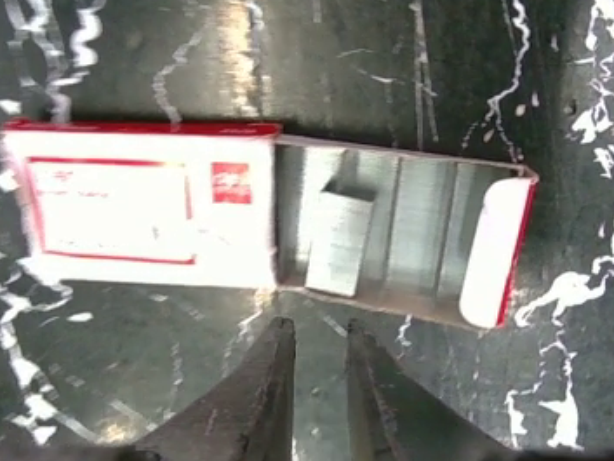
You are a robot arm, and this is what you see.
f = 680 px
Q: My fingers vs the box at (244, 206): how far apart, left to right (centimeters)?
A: Should be 2 cm to the left.
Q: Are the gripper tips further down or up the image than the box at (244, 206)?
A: The gripper tips are further down in the image.
